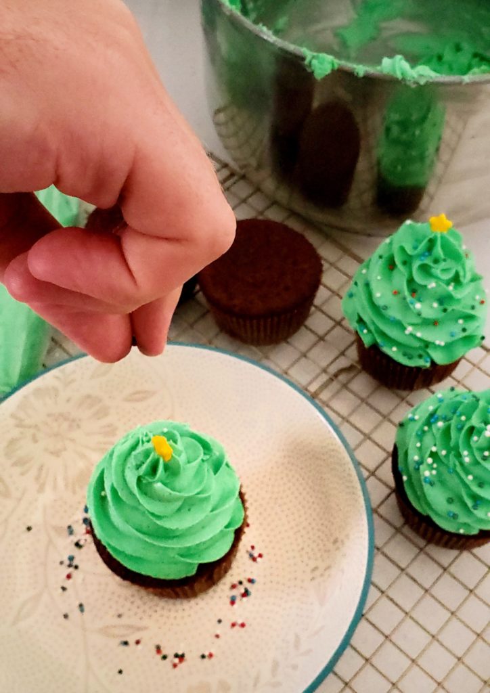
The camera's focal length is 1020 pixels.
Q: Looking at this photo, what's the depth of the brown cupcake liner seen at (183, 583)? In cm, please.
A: 45.4cm
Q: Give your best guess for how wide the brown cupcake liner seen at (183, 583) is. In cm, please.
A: 5.5cm
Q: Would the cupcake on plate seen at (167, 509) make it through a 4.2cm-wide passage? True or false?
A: False
